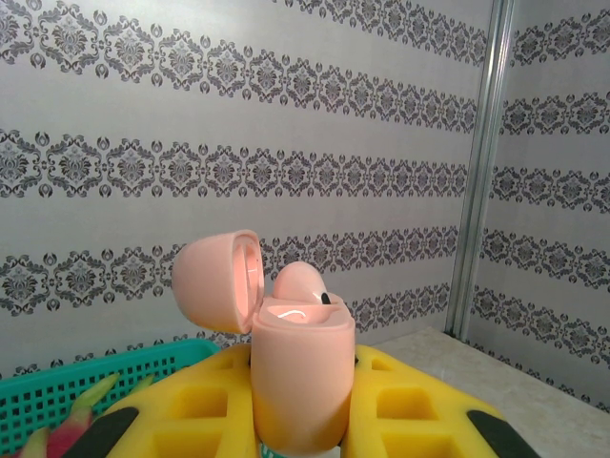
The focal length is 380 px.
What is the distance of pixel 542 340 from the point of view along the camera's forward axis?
29.01 inches

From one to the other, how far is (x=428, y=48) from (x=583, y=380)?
674 millimetres

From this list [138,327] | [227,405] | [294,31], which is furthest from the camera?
[294,31]

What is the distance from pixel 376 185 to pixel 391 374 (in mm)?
629

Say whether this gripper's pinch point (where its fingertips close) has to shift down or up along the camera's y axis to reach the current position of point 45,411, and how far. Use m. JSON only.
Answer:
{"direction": "down", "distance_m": 0.167}

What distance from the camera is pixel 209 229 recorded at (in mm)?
527

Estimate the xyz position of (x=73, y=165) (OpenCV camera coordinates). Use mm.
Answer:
(-257, -76, 424)

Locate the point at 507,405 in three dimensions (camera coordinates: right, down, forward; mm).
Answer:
(331, 275, 587)

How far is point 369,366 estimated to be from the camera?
0.263ft

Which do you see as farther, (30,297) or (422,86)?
(422,86)

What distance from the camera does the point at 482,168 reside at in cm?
80.3

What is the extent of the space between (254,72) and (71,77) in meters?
0.224

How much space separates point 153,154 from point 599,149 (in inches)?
28.60

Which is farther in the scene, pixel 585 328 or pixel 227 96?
pixel 585 328

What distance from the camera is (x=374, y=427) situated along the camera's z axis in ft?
0.209

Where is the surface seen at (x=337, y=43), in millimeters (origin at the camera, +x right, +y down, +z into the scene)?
(61, -295, 583)

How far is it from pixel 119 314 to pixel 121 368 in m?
0.067

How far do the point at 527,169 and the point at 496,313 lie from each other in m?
0.312

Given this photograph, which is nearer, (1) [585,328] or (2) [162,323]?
(2) [162,323]

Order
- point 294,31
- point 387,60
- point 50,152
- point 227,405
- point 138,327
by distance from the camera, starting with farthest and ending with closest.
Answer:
point 387,60, point 294,31, point 138,327, point 50,152, point 227,405

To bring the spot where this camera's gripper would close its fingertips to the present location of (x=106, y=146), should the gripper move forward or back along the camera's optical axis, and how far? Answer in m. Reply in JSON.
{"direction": "forward", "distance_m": 0.344}

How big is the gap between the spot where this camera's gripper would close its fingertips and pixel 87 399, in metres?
0.436

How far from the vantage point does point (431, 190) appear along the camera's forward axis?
0.769 metres

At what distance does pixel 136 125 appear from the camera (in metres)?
0.452

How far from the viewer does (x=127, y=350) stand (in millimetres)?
495

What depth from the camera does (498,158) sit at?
2.596ft

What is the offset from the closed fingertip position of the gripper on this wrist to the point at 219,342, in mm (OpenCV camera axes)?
(-121, 133, 476)
